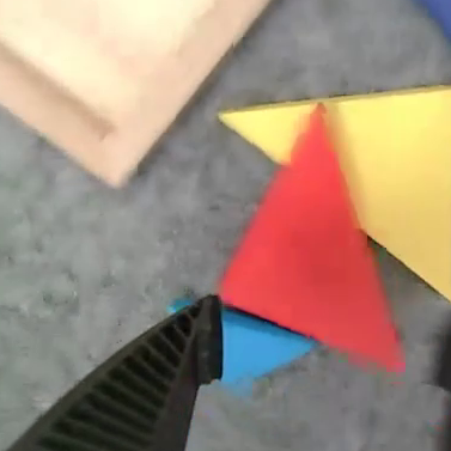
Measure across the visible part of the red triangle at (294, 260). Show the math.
Real span ≈ 4.8 cm
Edges: (221, 286), (365, 236)
Span in the image = √((365 - 221)² + (286 - 236)²) = 152 px
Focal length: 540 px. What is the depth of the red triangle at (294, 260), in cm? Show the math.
Distance = focal length × real span / span in the image = 540 × 4.8 / 152 = 17.1 cm
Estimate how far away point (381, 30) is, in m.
0.157
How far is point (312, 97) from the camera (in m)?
0.162
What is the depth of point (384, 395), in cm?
19.9
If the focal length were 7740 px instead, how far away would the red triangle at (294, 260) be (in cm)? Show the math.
Distance = focal length × real span / span in the image = 7740 × 4.8 / 152 = 244.4 cm
